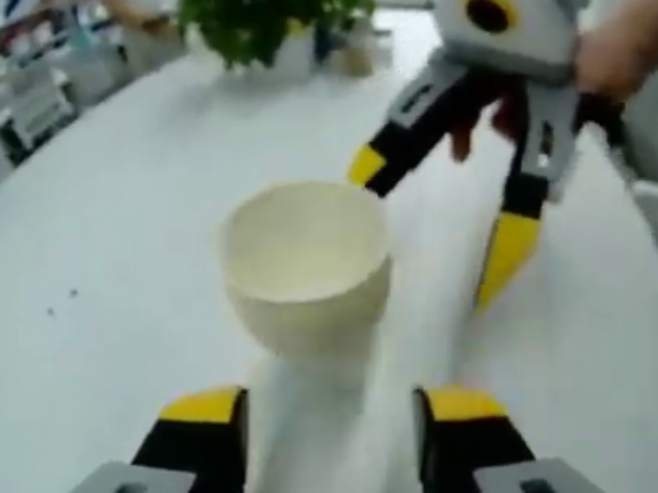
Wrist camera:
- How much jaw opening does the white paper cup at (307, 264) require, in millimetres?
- 64 mm
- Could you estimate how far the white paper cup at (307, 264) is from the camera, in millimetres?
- 139 mm
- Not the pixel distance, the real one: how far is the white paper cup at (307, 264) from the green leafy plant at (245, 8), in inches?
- 21.4 in
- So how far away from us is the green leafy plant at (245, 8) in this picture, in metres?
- 0.480 m
